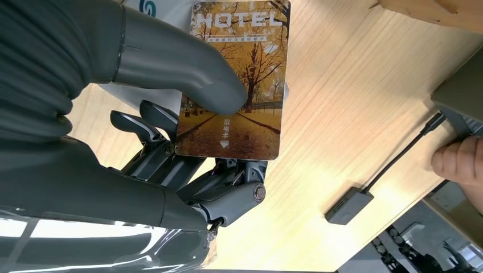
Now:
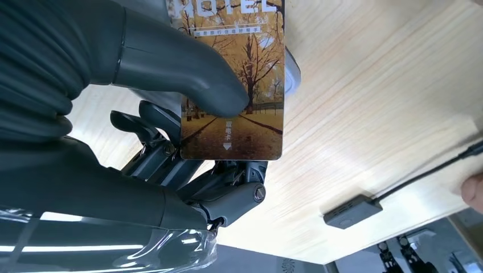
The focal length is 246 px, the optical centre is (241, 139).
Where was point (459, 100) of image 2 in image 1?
[407, 87]
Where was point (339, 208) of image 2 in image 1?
[336, 205]
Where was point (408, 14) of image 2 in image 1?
[353, 26]
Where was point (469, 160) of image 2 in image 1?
[430, 135]
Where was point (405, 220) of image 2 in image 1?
[395, 205]
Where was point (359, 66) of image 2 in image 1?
[326, 71]
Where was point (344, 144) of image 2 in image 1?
[328, 141]
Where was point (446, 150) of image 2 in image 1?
[410, 131]
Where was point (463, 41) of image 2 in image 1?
[397, 41]
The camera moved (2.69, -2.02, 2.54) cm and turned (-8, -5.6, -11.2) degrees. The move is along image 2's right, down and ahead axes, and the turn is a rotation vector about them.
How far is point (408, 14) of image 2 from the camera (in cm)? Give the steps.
Match in image 1: (353, 26)
Lens distortion: small
Without the rotation = (353, 26) rotated by (8, 5.6, 11.2) degrees = (420, 4)
Parallax in x = 420 - 408 = 12 px
Pixels from centre = 420 - 241 = 179 px
Depth = (focal length · move right - pixels from centre · move ahead) / parallax = (246 · 2.69 - 179 · 2.54) / 12 = (661.74 - 454.66) / 12 = 207.08 / 12 = 17.3 cm
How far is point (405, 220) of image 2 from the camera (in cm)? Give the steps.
Match in image 1: (395, 205)
Lens distortion: small
Without the rotation = (395, 205) rotated by (8, 5.6, 11.2) degrees = (411, 204)
Parallax in y = 204 - 220 = -16 px
Pixels from centre = 204 - 139 = 65 px
Depth = (focal length · move down - pixels from centre · move ahead) / parallax = (246 · (-2.02) - 65 · 2.54) / (-16) = (-496.92 - 165.1) / (-16) = -662.02 / (-16) = 41.4 cm
